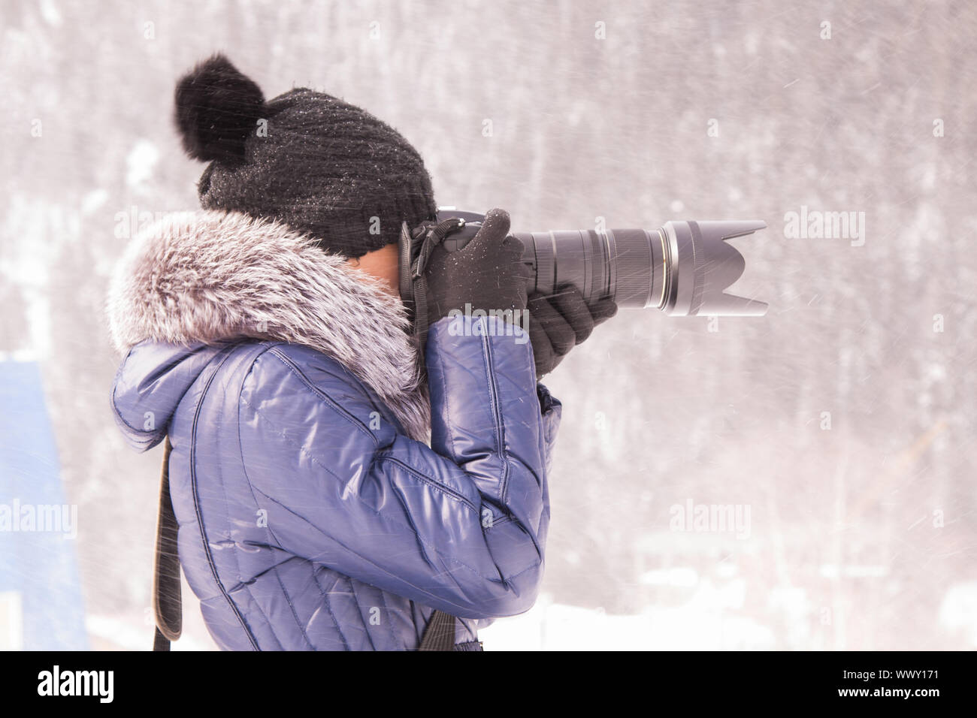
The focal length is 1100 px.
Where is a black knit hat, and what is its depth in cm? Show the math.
Position in the image: (301, 159)
Opposite edges: (176, 103), (432, 218)
Apparent size = √((432 - 176)² + (218 - 103)²) = 281 px
True size ≈ 26.8 cm
Depth = focal length · true size / apparent size = 1100 · 26.8 / 281 = 104.9 cm
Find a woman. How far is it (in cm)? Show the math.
Position in the image: (333, 382)
Opposite edges: (216, 55), (416, 646)
Apparent size = √((416 - 216)² + (646 - 55)²) = 624 px
True size ≈ 56.5 cm
Depth = focal length · true size / apparent size = 1100 · 56.5 / 624 = 99.6 cm
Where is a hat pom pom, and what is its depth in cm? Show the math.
Position in the image: (217, 110)
Opposite edges: (214, 159), (220, 54)
Apparent size = √((220 - 214)² + (159 - 54)²) = 105 px
True size ≈ 10.1 cm
Depth = focal length · true size / apparent size = 1100 · 10.1 / 105 = 105.8 cm
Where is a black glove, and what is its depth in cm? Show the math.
Position in the image: (479, 272)
Opposite edges: (427, 307), (521, 243)
Apparent size = √((521 - 427)² + (307 - 243)²) = 114 px
True size ≈ 10.9 cm
Depth = focal length · true size / apparent size = 1100 · 10.9 / 114 = 105.2 cm
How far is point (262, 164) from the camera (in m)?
1.036
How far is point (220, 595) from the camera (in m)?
0.994
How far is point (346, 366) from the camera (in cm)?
101.8
